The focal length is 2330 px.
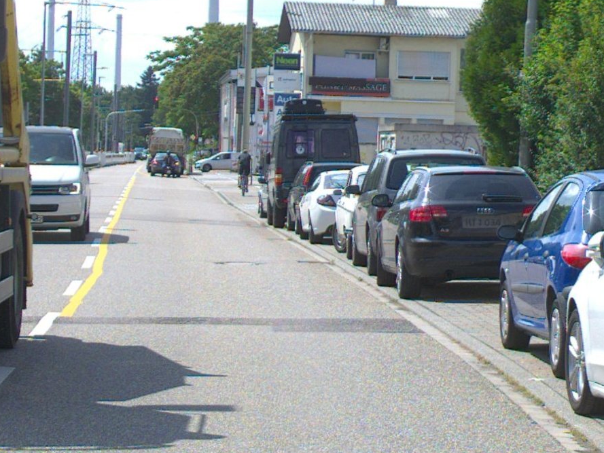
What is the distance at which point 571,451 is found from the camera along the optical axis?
1237cm

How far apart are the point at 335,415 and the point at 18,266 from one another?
3655 millimetres

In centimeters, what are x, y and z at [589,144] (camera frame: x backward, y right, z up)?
(-5201, 645, 183)

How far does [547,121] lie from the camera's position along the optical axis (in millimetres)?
56070

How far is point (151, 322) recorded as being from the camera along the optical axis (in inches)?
841

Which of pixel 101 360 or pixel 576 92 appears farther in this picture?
pixel 576 92

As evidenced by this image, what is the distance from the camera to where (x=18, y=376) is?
16.2 m

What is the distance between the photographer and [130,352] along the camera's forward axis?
18.2 m

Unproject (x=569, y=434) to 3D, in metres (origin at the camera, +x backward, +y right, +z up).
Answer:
(-13.11, 1.51, -1.16)

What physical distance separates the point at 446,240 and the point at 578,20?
31.6m

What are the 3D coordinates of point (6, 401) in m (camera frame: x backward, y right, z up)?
(-14.52, -1.83, -1.08)

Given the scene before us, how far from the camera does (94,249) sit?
3554 centimetres

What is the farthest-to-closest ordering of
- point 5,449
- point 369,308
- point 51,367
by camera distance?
point 369,308 → point 51,367 → point 5,449

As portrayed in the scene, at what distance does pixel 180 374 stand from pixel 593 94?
115 feet

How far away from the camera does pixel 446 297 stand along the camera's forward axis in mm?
24956

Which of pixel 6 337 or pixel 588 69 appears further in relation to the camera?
pixel 588 69

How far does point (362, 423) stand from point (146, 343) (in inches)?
223

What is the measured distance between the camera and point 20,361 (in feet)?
56.6

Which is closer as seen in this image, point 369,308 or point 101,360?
point 101,360

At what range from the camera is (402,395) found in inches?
595

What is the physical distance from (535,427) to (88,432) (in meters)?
2.57

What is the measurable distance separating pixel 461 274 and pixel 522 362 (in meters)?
7.63

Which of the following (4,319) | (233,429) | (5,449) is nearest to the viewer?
(5,449)
